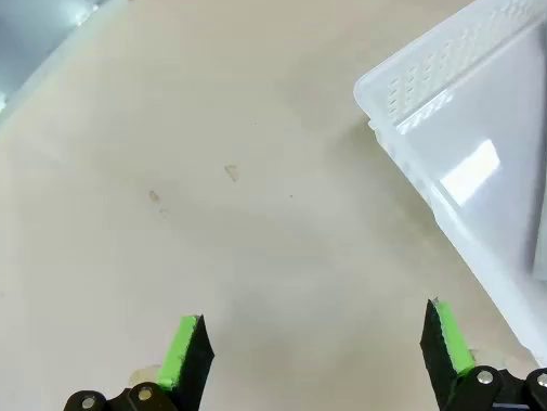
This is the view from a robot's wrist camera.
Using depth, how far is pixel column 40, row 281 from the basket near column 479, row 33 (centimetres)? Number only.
36.5
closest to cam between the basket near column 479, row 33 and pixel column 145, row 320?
basket near column 479, row 33
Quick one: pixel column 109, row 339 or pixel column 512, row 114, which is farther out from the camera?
pixel column 109, row 339
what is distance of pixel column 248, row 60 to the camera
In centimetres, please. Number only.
26.7
